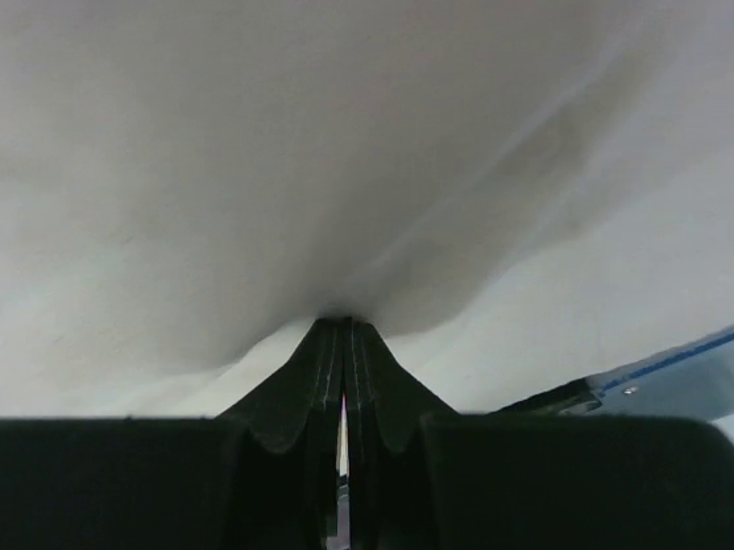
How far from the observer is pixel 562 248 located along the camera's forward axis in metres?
0.15

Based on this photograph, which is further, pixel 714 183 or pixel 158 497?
pixel 714 183

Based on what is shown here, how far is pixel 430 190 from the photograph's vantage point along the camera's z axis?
0.11 metres

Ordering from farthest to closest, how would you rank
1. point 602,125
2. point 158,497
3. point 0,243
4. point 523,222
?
point 523,222 → point 602,125 → point 0,243 → point 158,497

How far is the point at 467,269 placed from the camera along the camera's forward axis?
0.480ft

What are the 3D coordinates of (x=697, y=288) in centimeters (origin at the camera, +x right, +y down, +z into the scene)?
(13.1, 0.5, 20.9)

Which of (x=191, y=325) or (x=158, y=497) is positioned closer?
(x=158, y=497)

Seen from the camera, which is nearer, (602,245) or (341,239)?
(341,239)

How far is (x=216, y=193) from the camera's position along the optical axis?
9.4cm

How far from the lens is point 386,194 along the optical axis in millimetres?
108

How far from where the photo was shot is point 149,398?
0.16 m

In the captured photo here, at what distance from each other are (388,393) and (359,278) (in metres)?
0.05

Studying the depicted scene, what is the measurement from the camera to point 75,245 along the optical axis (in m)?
0.10

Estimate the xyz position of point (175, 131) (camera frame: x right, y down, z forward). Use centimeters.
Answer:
(-3.0, -2.3, 8.1)

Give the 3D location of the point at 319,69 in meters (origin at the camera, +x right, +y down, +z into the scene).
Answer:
(-0.007, -0.032, 0.079)

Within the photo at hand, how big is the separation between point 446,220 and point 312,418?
0.06 m

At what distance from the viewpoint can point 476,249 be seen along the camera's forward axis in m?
0.14

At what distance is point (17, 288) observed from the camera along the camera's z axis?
101 mm

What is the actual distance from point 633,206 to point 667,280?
6.5 centimetres

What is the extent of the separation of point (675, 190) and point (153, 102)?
0.432 ft

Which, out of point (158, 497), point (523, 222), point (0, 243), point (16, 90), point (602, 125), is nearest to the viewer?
point (158, 497)

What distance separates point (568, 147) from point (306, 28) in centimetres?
6.7
